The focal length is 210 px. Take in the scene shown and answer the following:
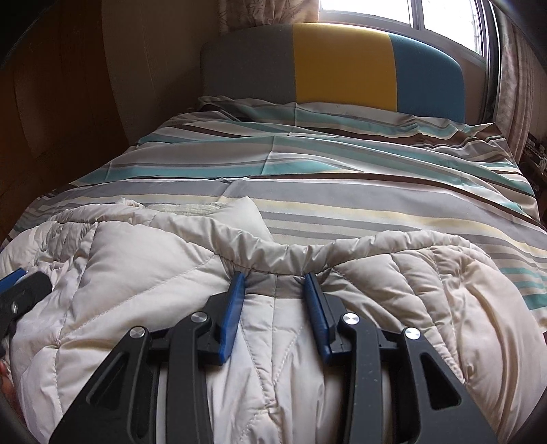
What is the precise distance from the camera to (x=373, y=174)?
0.783 ft

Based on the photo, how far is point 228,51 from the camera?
22.99 inches

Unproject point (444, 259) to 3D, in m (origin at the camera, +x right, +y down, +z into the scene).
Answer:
(0.120, 0.021, 0.110)

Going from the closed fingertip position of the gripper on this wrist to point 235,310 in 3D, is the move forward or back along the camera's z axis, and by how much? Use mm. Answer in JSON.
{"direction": "back", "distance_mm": 40}

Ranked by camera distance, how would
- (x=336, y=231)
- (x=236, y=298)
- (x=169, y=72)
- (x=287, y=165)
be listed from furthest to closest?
(x=169, y=72) → (x=287, y=165) → (x=336, y=231) → (x=236, y=298)

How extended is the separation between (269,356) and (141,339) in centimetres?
5.2

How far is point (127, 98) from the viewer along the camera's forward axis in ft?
3.312

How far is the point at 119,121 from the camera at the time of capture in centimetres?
112.6

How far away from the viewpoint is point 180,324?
0.067 m

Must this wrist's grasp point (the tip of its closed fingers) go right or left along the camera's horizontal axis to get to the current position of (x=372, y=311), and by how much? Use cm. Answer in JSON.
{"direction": "right", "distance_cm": 4.9}

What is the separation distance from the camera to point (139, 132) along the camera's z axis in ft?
3.928

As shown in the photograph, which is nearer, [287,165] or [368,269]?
[368,269]

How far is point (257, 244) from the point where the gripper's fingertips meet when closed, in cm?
3.0

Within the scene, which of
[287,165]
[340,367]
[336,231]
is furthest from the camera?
[287,165]

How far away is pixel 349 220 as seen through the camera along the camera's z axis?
18.9 cm

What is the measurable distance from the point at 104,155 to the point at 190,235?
159.5cm

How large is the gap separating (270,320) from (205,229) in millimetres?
70

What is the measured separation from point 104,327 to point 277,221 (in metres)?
0.161

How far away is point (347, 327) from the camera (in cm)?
6.8

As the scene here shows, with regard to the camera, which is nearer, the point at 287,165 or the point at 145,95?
the point at 287,165

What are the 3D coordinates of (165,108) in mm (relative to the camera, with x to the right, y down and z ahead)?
(-687, -775, 1050)

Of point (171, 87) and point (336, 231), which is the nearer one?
point (336, 231)

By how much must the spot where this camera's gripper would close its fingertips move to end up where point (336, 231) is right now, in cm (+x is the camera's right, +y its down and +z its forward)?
(5.5, -3.5, 5.2)

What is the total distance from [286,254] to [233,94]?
0.772 meters

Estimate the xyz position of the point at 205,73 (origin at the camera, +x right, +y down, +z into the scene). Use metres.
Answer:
(-0.271, -0.626, 0.639)

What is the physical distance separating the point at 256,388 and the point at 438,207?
9.38 inches

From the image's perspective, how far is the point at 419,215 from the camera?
0.180m
